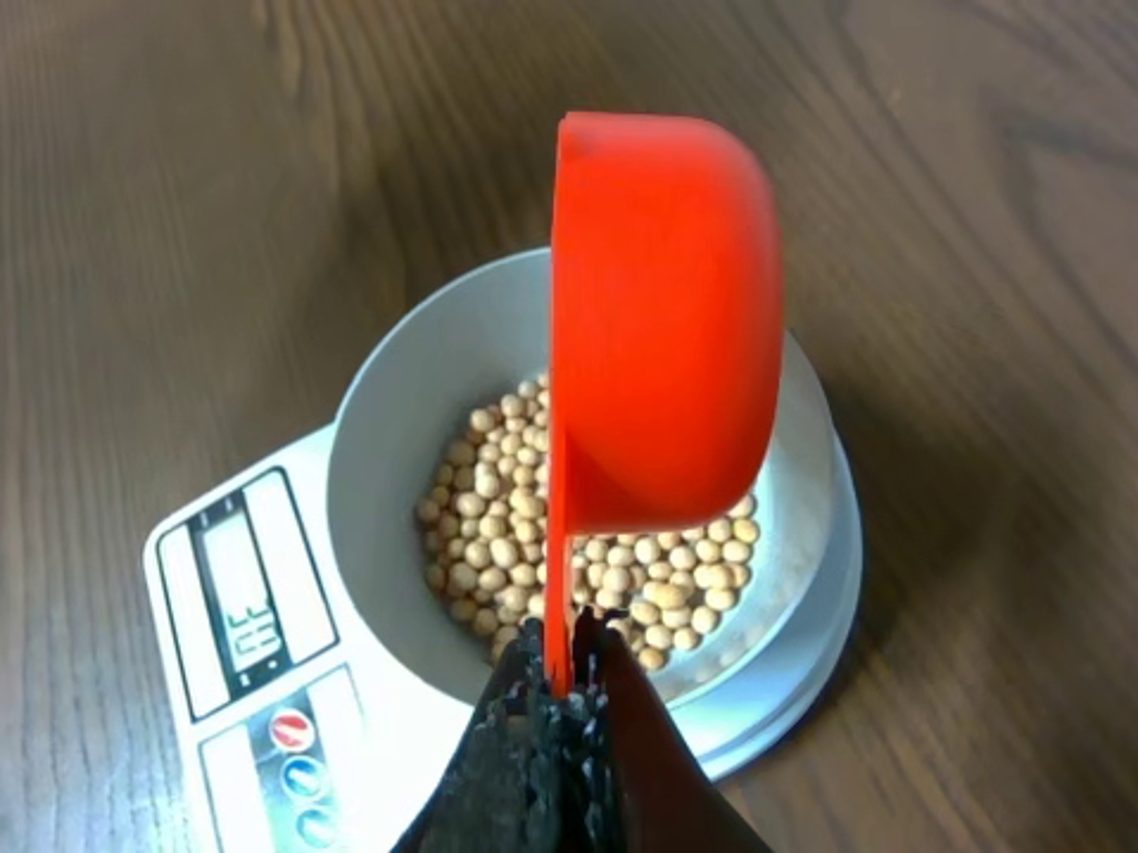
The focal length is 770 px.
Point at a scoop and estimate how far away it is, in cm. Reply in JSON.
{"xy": [664, 224], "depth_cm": 9.7}
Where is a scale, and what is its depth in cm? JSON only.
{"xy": [317, 733], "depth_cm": 22.6}
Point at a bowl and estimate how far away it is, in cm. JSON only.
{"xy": [464, 345], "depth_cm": 21.3}
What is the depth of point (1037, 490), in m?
0.238
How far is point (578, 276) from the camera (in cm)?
9.5
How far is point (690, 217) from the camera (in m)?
0.097
